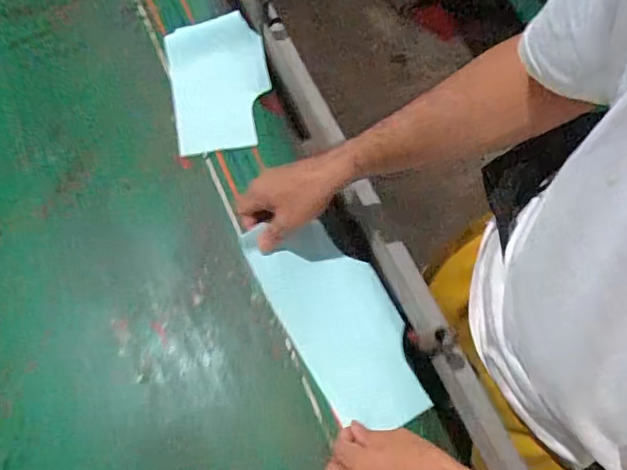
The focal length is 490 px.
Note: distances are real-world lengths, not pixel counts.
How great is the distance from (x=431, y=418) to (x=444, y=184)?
0.285 meters

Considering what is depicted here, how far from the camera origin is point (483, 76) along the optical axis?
45.8cm

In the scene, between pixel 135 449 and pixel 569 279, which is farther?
pixel 135 449

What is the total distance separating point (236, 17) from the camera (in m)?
0.732

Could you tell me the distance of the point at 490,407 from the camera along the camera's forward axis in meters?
0.564

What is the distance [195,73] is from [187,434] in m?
0.515

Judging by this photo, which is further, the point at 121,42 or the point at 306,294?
the point at 121,42

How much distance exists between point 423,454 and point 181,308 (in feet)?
1.060

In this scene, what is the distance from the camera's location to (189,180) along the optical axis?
26.20 inches

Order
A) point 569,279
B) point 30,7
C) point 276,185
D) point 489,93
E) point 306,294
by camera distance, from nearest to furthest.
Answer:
point 569,279
point 489,93
point 276,185
point 306,294
point 30,7

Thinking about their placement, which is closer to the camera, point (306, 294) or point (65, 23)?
point (306, 294)

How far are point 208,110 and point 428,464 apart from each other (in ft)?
2.034

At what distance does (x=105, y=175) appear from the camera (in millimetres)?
659

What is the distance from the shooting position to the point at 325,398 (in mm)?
555

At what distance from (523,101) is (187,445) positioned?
0.496 m

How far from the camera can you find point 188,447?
54.8 centimetres

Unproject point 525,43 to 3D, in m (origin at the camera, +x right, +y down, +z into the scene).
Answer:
(0.158, -0.142, 0.373)

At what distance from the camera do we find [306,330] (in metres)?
0.585

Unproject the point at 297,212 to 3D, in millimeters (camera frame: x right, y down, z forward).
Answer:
(-17, -24, 543)

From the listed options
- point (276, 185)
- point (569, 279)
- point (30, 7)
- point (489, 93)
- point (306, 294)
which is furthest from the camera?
point (30, 7)

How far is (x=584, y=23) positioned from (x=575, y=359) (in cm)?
22.9

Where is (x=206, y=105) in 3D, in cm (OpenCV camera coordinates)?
(-16.8, -20.3, 80.7)

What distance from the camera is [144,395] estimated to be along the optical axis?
0.561 m
